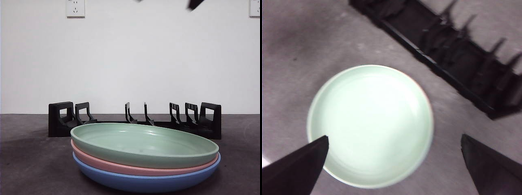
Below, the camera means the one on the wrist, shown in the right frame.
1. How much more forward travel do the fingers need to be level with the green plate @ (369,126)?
18.2 cm.
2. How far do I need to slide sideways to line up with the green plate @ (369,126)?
Left 4.6 cm.
